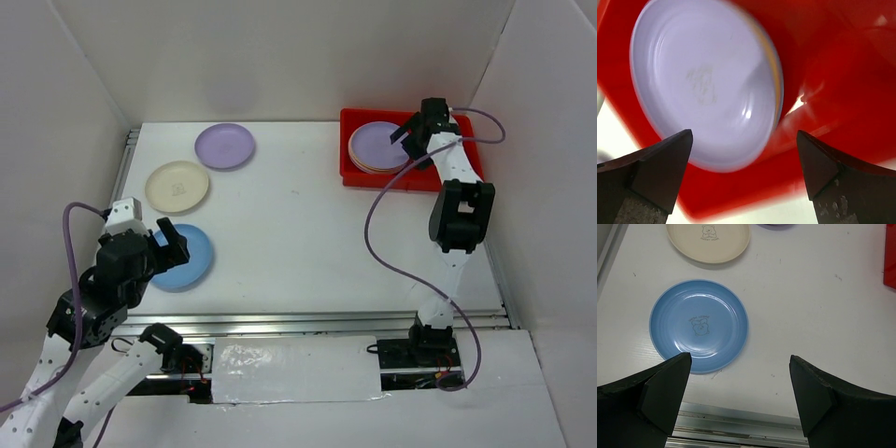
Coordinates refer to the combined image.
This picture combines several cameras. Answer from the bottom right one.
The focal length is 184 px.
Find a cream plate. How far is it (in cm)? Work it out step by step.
Pixel: (709, 242)
Opposite edges: (672, 244), (748, 244)
Size in the image = 748 - 672 = 76 px
Physical size: about 17.4 cm
Distance = focal length * physical size / size in the image = 184 * 17.4 / 76 = 42.1 cm
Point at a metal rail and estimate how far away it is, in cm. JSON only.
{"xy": [737, 424], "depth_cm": 37.6}
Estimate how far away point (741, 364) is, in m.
0.399
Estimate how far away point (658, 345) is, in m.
0.351
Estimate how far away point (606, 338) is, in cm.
35.3
